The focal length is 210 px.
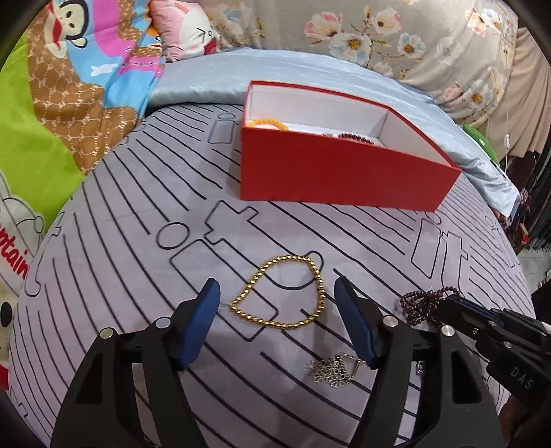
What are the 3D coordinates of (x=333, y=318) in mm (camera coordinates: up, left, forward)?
(-59, -36, 121)

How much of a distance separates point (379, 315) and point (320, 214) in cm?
11.0

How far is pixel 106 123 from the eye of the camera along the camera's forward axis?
24.8 cm

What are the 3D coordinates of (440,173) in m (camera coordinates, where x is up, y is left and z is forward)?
(0.050, -0.163, 0.159)

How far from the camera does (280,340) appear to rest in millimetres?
109

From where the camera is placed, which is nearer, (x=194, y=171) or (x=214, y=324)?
(x=214, y=324)

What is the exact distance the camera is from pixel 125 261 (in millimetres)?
123

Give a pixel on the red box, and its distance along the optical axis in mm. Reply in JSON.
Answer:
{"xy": [344, 172], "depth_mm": 159}

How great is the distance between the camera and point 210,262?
0.444 feet

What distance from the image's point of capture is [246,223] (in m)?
0.161

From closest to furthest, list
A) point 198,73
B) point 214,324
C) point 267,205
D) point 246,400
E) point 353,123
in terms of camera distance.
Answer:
1. point 246,400
2. point 214,324
3. point 267,205
4. point 353,123
5. point 198,73

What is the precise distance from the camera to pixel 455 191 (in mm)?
253

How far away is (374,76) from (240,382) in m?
1.145

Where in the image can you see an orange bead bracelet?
(267, 121)

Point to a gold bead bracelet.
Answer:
(319, 286)

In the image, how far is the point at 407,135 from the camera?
247mm

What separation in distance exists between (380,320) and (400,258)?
10.5 cm

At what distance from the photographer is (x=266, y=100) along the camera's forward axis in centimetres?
26.9

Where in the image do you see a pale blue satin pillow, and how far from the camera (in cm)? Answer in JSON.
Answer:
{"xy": [207, 79], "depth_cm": 33.2}

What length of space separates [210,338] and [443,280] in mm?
197
